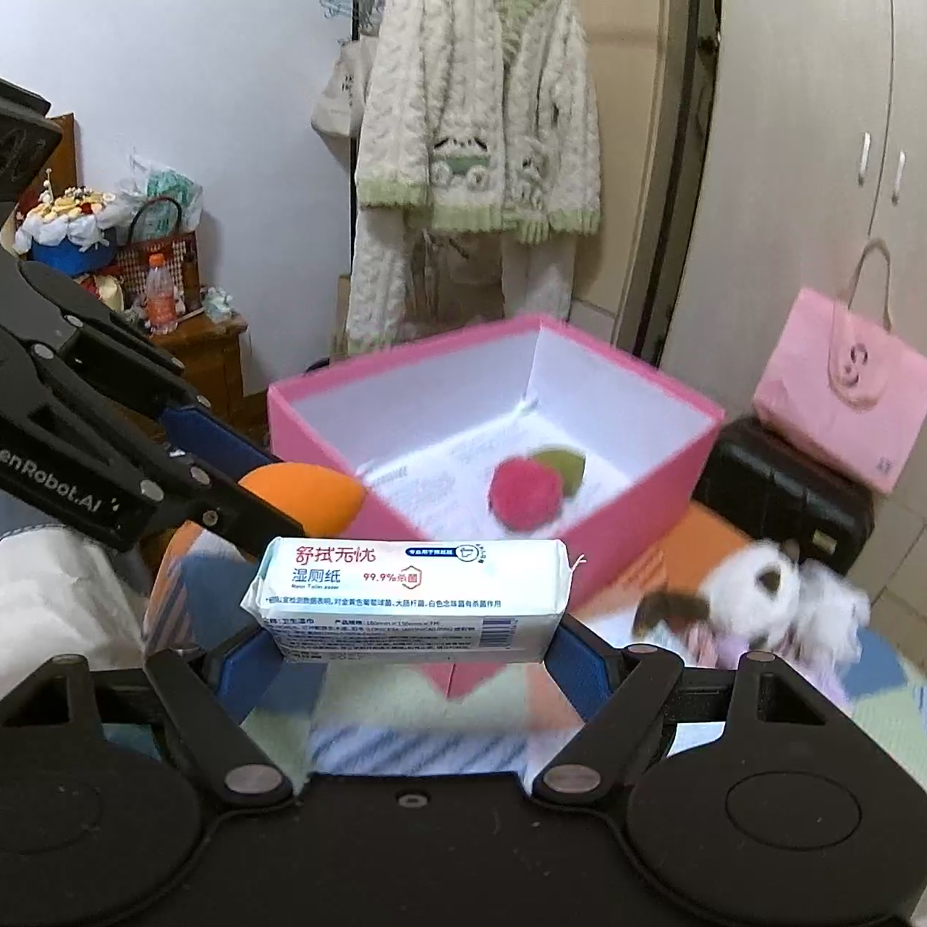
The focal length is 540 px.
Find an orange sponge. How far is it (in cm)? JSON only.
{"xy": [320, 498], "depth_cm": 19.7}
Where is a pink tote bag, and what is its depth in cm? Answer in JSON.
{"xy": [847, 393], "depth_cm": 69.1}
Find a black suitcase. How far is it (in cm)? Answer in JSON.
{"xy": [759, 481], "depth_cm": 80.1}
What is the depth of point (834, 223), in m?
0.65
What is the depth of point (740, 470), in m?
0.83
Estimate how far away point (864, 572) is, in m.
0.86
